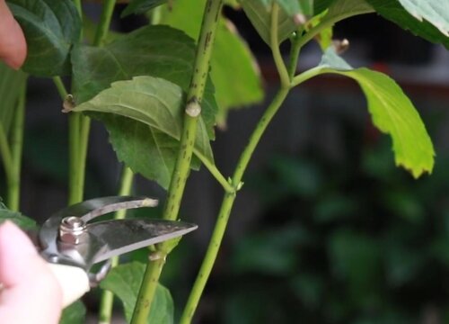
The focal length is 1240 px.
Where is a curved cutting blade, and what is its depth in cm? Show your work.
Location: (131, 236)
Endpoints: (90, 243), (196, 225)
Apparent span = √((196 − 90)² + (243 − 225)²) = 108 px
Physical span ≈ 5.3 cm
Distance = focal length × physical span ÷ apparent span = 1240 × 5.3 ÷ 108 = 60.9 cm
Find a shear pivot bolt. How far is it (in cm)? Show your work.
Location: (72, 229)
Endpoints: (67, 242), (76, 217)
Apparent span = √((76 − 67)² + (242 − 217)²) = 27 px
Physical span ≈ 1.3 cm
Distance = focal length × physical span ÷ apparent span = 1240 × 1.3 ÷ 27 = 59.7 cm
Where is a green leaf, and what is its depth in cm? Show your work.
Location: (144, 62)
Endpoints: (120, 37), (169, 181)
Apparent span = √((169 − 120)² + (181 − 37)²) = 152 px
Physical span ≈ 8.5 cm
Distance = focal length × physical span ÷ apparent span = 1240 × 8.5 ÷ 152 = 69.3 cm
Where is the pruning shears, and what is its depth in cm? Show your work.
Location: (98, 239)
Endpoints: (44, 257), (195, 225)
Apparent span = √((195 − 44)² + (257 − 225)²) = 154 px
Physical span ≈ 7.5 cm
Distance = focal length × physical span ÷ apparent span = 1240 × 7.5 ÷ 154 = 60.4 cm
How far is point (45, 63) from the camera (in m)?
0.703
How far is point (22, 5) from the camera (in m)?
0.714
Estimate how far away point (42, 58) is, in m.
0.702
